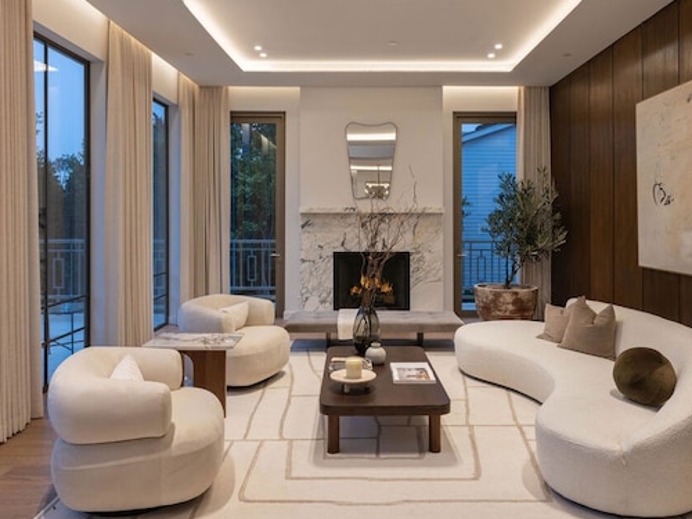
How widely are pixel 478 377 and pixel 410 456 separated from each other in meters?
1.59

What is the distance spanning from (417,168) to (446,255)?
4.00 ft

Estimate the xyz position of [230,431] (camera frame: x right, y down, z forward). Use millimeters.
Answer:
(-720, 1075, 3635)

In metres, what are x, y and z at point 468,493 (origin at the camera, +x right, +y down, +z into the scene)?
(0.59, 1.13, 2.74)

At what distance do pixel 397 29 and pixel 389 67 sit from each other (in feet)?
3.84

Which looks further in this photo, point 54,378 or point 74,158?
point 74,158

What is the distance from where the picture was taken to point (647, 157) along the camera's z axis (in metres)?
4.61

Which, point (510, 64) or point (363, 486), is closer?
point (363, 486)

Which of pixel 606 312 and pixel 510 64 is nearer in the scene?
pixel 606 312

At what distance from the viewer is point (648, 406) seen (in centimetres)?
292

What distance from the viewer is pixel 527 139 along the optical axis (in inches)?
281

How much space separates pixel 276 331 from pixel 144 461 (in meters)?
2.36

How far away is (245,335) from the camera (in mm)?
4639

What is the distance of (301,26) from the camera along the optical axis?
543 centimetres

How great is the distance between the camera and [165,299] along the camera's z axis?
23.4 feet

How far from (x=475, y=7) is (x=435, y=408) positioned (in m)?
3.59

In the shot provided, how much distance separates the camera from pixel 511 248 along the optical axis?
6.79 meters

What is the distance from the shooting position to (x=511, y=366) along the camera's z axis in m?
4.27

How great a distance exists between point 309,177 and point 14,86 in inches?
159

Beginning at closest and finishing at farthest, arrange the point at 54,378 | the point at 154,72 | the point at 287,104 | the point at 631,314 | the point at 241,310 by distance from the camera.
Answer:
the point at 54,378
the point at 631,314
the point at 241,310
the point at 154,72
the point at 287,104

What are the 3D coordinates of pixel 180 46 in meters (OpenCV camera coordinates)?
(-1.62, -2.09, 5.62)

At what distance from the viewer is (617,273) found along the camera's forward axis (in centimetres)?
530

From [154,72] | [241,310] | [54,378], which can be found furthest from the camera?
[154,72]
